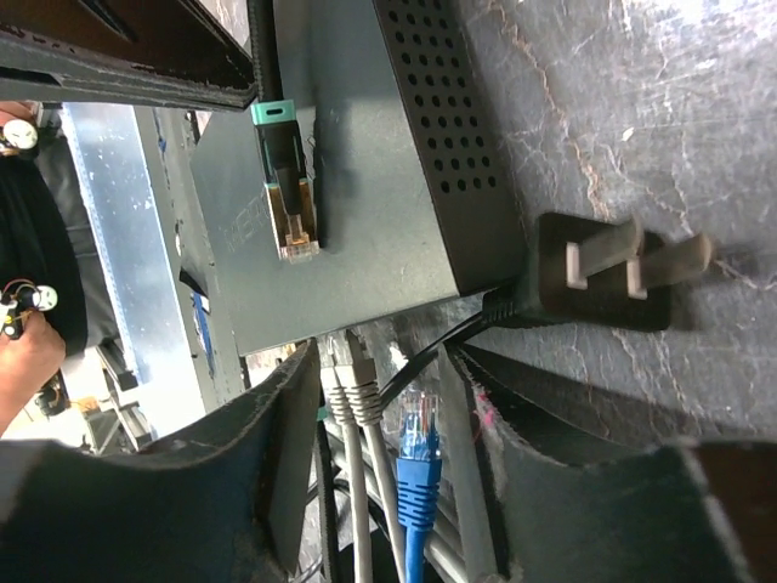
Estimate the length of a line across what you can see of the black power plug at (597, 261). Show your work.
Physical size ≈ 2.0 cm
Opposite edges: (596, 323), (599, 221)
Size in pixels = sqrt((599 - 596)^2 + (323 - 221)^2) = 102 px
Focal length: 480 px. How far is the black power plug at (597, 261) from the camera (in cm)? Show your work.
Distance from the camera = focal length * physical size / size in pixels = 480 * 2.0 / 102 = 9.4 cm
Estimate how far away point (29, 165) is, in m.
0.772
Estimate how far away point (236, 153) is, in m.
0.178
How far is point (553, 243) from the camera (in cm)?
8.9
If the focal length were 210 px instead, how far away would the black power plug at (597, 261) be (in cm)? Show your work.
Distance from the camera = focal length * physical size / size in pixels = 210 * 2.0 / 102 = 4.1 cm
